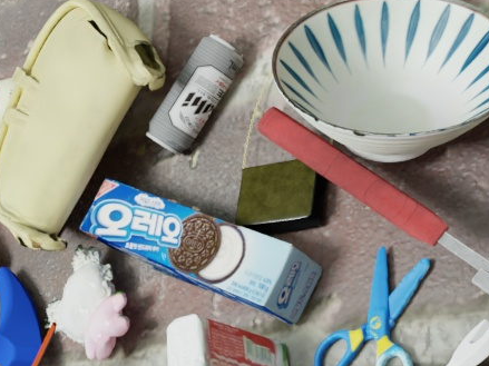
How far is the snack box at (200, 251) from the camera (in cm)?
88.3
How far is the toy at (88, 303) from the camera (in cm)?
95.0
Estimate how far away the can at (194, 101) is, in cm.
93.4
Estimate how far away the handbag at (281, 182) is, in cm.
87.2
